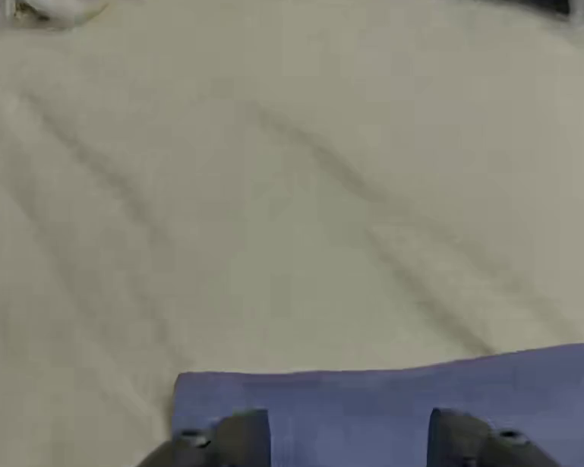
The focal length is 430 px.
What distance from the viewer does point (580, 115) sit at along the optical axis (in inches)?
16.15

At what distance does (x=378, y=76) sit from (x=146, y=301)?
0.319 metres

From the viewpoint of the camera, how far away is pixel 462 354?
0.203 meters

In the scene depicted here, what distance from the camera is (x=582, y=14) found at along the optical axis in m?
1.051

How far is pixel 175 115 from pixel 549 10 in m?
1.337

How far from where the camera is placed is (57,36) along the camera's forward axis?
0.437 metres

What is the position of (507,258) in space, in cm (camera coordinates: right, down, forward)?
(13.6, 1.7, 25.1)

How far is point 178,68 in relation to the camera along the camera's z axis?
38.8cm

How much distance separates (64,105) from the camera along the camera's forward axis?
33.3 cm

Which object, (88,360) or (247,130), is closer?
(88,360)

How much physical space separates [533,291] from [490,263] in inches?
1.27

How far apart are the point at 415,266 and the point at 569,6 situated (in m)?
1.361

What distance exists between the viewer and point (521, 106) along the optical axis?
15.93 inches

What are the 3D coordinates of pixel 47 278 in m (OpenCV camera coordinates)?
(-0.137, 0.025, 0.218)

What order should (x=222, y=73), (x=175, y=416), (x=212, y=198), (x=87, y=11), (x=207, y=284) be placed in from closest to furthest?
(x=175, y=416) < (x=207, y=284) < (x=212, y=198) < (x=222, y=73) < (x=87, y=11)

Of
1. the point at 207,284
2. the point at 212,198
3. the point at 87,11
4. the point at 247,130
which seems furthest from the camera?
the point at 87,11

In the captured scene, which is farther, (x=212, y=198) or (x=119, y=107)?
(x=119, y=107)

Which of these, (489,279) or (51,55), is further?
(51,55)

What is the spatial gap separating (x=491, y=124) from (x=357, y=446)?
0.321 m

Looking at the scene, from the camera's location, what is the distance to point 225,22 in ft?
1.594

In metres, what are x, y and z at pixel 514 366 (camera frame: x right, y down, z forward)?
(0.111, 0.069, 0.193)

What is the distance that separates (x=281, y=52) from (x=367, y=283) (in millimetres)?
303

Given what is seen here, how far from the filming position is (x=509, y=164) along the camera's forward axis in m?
0.324
